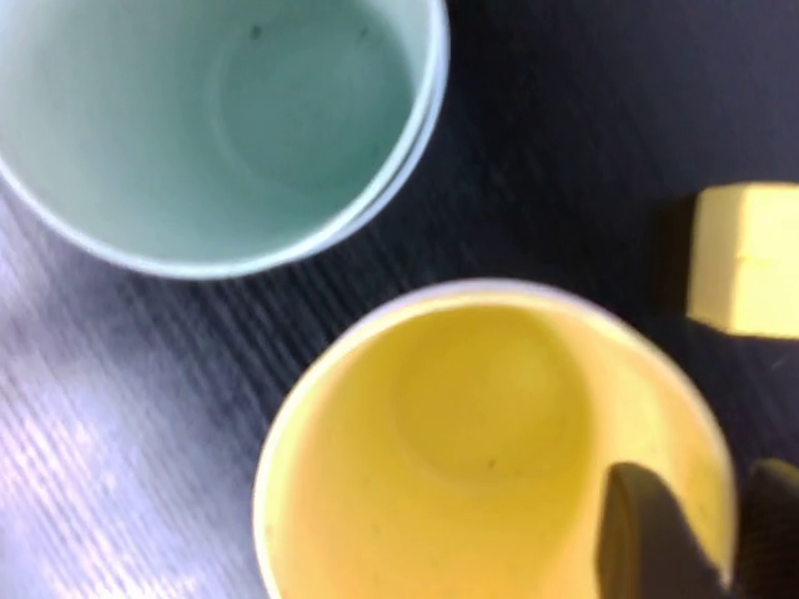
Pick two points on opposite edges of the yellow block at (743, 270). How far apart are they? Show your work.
True size ≈ 3.7 cm
Opposite edges: (743, 184), (743, 333)
Apparent size = 333 - 184 = 149 px
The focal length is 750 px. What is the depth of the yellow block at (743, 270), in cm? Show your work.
Depth = focal length · true size / apparent size = 750 · 3.7 / 149 = 18.6 cm
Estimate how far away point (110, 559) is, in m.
0.243
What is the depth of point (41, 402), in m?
0.238
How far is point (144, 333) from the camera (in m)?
0.232
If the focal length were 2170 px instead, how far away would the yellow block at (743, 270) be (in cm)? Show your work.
Depth = focal length · true size / apparent size = 2170 · 3.7 / 149 = 53.9 cm
